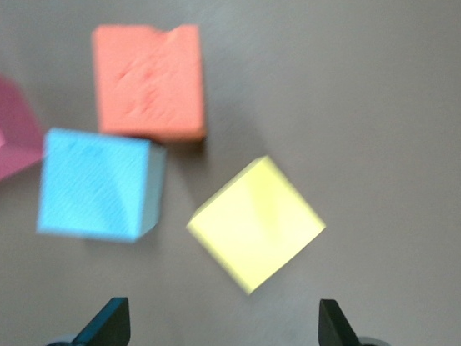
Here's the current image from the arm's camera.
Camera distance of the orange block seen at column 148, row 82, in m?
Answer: 0.195 m
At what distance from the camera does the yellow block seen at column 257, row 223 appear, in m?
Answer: 0.202 m
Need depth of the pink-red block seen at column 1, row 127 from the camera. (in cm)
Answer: 19.4 cm
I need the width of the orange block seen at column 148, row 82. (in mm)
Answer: 64 mm
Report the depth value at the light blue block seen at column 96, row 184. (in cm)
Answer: 19.4 cm
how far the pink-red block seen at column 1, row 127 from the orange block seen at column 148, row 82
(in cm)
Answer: 9.4 cm
